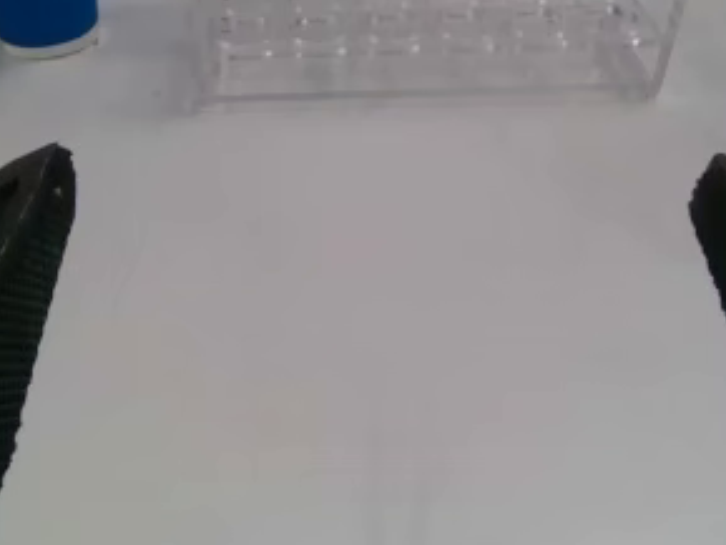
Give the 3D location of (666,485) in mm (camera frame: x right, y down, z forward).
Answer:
(94, 65, 264)

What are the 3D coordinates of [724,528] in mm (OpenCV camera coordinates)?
(107, 75, 255)

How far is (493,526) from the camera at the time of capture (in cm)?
25.3

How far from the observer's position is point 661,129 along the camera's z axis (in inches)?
15.74

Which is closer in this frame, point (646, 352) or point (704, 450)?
point (704, 450)

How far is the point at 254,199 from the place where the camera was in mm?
357

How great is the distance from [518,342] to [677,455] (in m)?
0.063

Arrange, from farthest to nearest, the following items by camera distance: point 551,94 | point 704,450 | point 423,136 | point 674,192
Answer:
point 551,94 → point 423,136 → point 674,192 → point 704,450

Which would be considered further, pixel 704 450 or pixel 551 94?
pixel 551 94

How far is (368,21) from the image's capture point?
39.0 cm

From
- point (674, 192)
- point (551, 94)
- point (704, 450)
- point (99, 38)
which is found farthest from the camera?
point (99, 38)

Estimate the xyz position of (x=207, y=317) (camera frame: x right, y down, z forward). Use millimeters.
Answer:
(-60, 17, 309)

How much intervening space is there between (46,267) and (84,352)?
0.205 metres

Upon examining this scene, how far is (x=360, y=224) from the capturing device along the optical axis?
0.348m

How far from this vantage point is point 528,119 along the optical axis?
405 millimetres

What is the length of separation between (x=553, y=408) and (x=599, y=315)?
48mm

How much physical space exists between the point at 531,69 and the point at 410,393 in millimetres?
208

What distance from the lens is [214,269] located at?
32.7cm

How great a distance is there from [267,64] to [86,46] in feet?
0.406

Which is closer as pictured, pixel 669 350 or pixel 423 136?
pixel 669 350

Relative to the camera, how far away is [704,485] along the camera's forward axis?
26.5 centimetres

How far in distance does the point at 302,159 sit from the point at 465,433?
0.526 feet

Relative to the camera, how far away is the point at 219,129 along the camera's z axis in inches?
15.55
